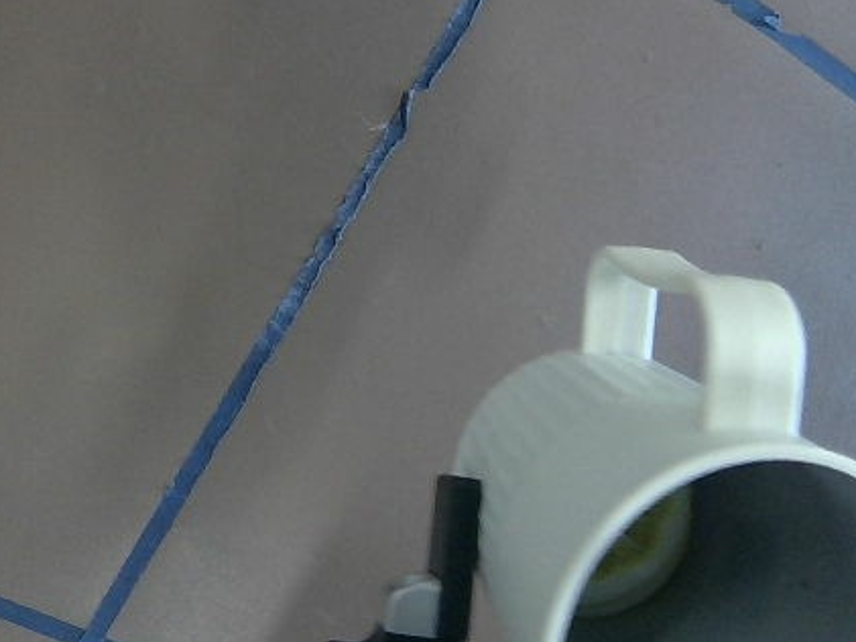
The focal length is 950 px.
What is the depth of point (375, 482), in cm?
43.9
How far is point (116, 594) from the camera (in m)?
0.430
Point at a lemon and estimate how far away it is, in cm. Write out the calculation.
Pixel: (653, 543)
Opposite edges: (586, 616), (689, 513)
Span in the image = √((689 − 586)² + (616 − 513)²) = 146 px
Real span ≈ 3.8 cm
Depth = focal length × real span ÷ span in the image = 950 × 3.8 ÷ 146 = 24.7 cm
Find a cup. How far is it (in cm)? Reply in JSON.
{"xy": [594, 462], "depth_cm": 18.6}
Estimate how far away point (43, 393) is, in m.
0.402
